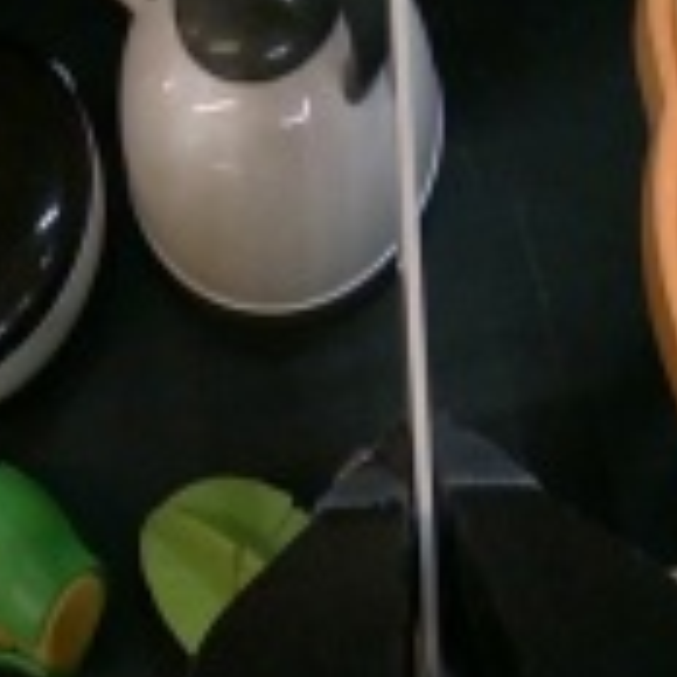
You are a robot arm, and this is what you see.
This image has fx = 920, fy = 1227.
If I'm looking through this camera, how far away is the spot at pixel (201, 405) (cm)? approximately 33.3 centimetres
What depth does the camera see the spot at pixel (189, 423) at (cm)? approximately 33.1 centimetres
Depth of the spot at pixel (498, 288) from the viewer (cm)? approximately 33.6 centimetres
